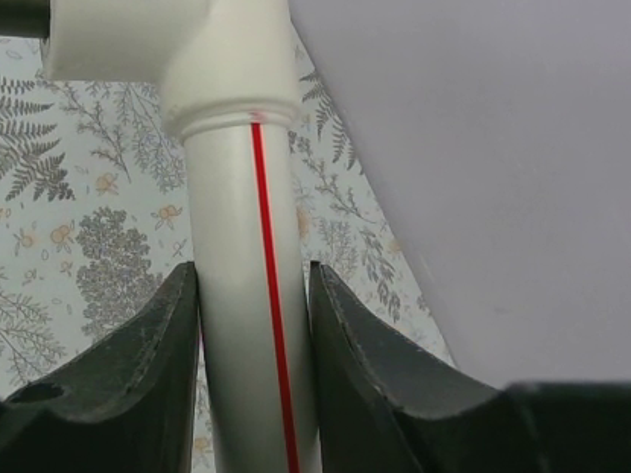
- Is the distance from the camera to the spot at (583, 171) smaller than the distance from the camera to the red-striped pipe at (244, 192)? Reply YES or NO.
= NO
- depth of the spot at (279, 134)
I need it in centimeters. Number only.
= 13.2
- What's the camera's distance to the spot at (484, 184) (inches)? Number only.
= 23.0
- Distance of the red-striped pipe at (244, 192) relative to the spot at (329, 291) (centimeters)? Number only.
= 2.8
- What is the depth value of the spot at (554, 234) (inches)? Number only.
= 22.0
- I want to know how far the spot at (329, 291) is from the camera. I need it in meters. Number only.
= 0.123
